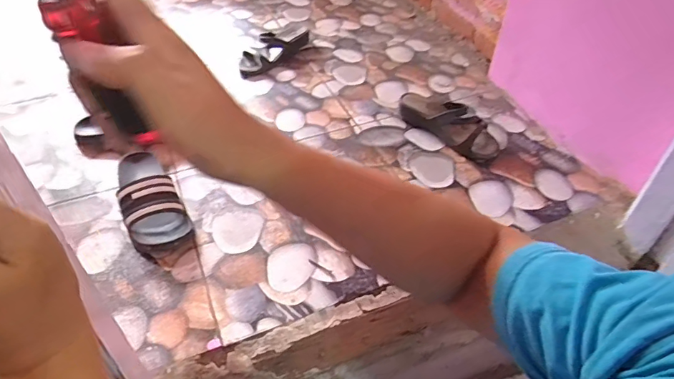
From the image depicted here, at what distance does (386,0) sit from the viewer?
1.521 metres

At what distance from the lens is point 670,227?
2.474ft

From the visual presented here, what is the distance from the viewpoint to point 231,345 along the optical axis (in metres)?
0.672

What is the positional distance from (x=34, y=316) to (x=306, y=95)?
924 millimetres

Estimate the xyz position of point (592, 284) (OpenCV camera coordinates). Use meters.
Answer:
(0.175, 0.065, 0.320)

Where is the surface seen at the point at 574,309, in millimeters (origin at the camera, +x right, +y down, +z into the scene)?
(160, 81, 315)

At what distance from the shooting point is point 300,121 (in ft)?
3.413

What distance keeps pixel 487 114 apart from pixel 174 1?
3.588 feet

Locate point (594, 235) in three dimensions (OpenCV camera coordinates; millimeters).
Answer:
(469, 84, 853)

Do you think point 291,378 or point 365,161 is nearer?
point 291,378

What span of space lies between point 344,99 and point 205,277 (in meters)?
0.559

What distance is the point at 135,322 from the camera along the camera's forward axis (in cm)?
69.7

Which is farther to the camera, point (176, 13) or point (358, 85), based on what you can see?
point (176, 13)

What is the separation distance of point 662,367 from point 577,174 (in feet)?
2.401

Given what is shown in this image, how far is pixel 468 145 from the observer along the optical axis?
934mm

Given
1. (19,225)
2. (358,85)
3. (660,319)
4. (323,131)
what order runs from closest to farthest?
(19,225), (660,319), (323,131), (358,85)

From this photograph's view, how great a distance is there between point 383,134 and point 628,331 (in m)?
0.770

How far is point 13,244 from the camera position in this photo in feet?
0.744

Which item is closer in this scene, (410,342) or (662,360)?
(662,360)

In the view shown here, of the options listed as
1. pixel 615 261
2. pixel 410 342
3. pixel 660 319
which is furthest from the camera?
pixel 615 261

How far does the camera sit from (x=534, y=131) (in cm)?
101.3

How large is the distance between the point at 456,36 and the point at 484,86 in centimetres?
19.9

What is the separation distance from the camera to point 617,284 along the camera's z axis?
309 millimetres
